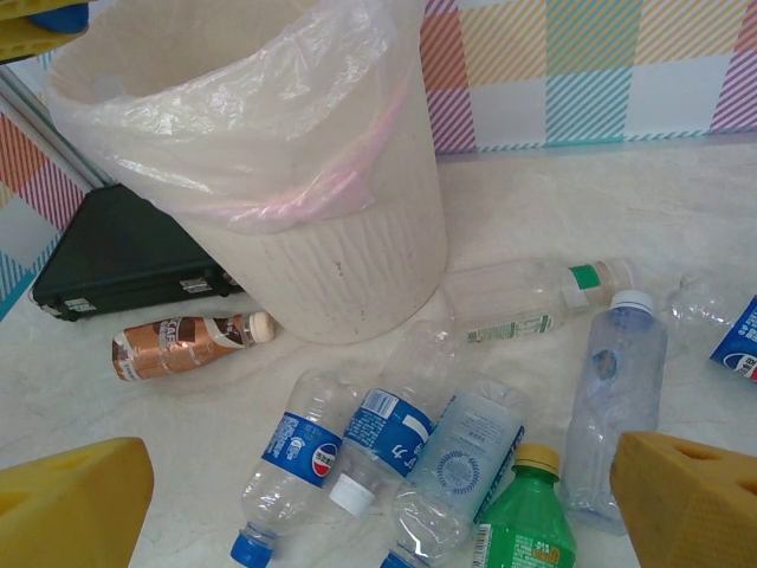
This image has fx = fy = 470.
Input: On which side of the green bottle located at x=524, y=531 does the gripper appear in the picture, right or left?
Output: left
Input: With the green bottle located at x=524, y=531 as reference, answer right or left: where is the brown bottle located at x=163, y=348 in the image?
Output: left
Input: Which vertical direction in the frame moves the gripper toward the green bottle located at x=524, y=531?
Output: down
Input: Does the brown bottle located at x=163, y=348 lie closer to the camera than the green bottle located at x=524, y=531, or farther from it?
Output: farther
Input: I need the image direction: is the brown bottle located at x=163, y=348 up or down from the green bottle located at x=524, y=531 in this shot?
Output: up
